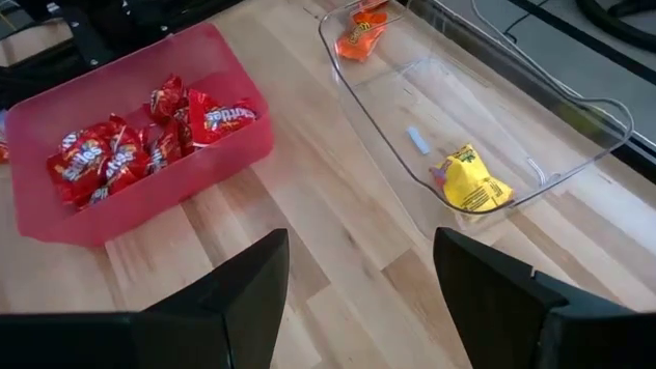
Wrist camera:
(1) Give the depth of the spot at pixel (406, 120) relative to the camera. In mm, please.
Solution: 401mm.
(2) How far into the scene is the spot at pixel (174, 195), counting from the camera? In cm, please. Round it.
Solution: 36cm.
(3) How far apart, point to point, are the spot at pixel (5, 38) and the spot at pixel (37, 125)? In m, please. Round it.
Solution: 0.30m.
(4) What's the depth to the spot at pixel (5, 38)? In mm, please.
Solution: 559mm.
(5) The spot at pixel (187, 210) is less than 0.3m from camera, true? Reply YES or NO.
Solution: NO.
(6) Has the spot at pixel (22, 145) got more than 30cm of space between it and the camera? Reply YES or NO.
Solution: YES.
